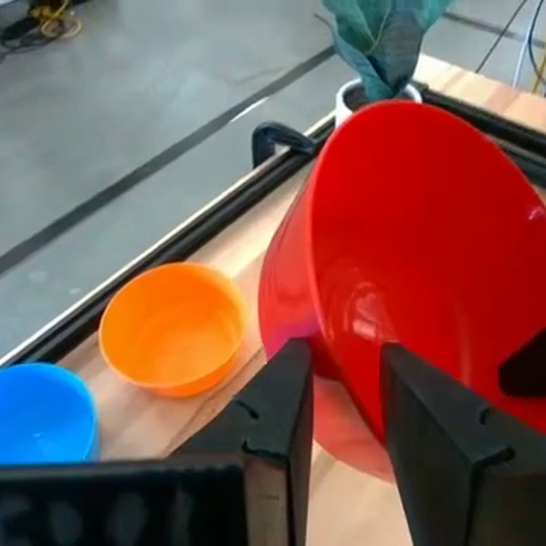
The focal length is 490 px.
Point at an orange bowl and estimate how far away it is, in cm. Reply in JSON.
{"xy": [173, 319], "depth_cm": 44.4}
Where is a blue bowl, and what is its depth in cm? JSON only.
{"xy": [21, 419], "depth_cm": 37.5}
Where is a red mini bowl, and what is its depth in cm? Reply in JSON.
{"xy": [419, 260], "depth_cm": 18.6}
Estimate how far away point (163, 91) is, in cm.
232.8
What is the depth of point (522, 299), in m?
0.18
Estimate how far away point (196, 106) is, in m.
2.25
